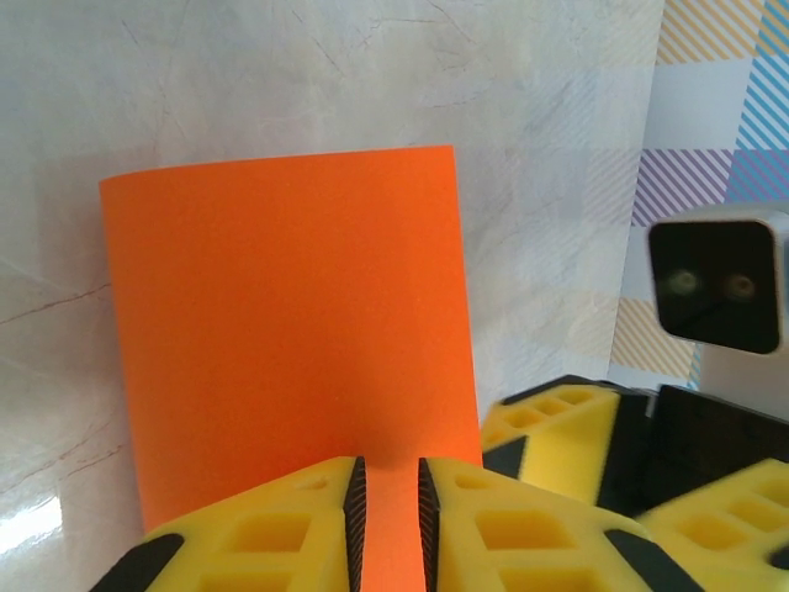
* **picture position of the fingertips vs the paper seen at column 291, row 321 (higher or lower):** lower
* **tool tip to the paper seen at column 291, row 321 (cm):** 3.6
